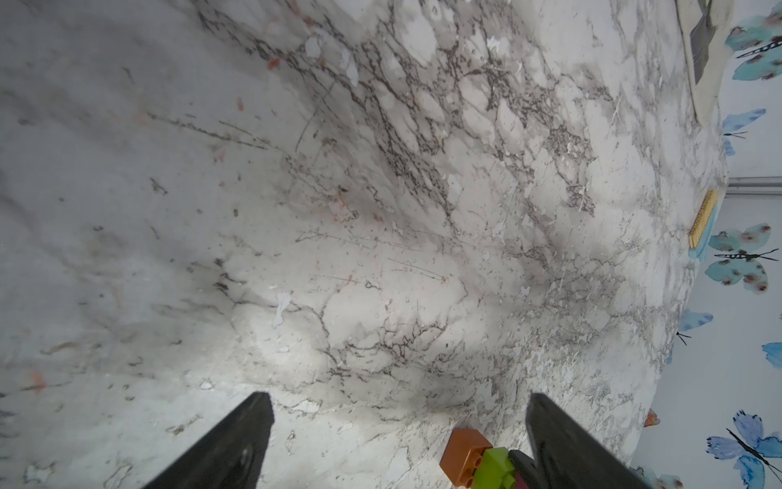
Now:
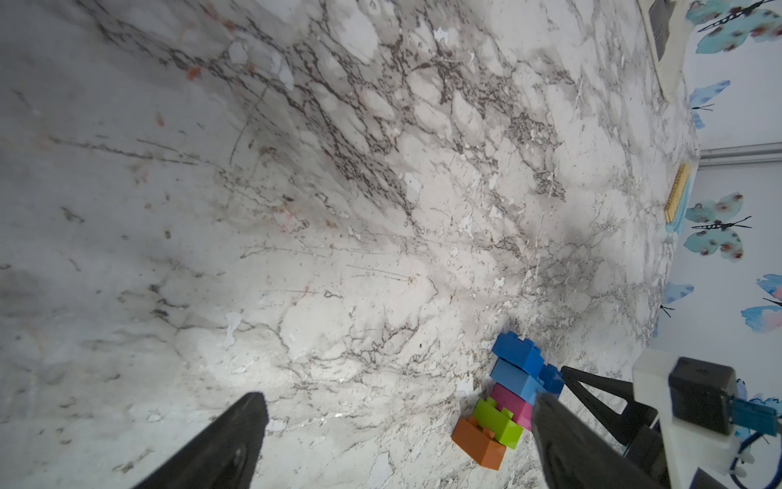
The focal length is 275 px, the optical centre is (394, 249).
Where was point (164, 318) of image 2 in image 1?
[224, 292]
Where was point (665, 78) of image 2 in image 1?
[700, 102]
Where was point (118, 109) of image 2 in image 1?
[206, 91]
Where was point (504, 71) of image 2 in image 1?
[548, 83]
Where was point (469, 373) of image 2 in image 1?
[489, 378]
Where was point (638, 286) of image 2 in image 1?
[657, 309]
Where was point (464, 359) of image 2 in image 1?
[486, 363]
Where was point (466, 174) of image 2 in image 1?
[504, 181]
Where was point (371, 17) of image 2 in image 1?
[432, 22]
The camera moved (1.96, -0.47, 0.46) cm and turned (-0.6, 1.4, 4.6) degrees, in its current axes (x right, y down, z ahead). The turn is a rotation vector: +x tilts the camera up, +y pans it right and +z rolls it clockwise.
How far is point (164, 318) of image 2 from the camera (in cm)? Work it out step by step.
Match in image 1: (224, 292)
Lens distortion: small
Without the rotation = (224, 292) rotated by (0.6, -1.4, -4.6) degrees = (219, 304)
Disparity in x = 219 − 164 = 55 px
Pixels from centre = 219 − 394 = -175 px
Depth = (focal length × move right − pixels from centre × move ahead) / disparity = (275 × 1.96 − (-175) × 0.46) / 55 = (539 − (-80.5)) / 55 = 619.5 / 55 = 11.3 cm
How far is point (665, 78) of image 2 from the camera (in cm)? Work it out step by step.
Match in image 1: (700, 102)
Lens distortion: small, but non-square pixels can throw off triangulation
Estimated depth ≈ 39.1 cm
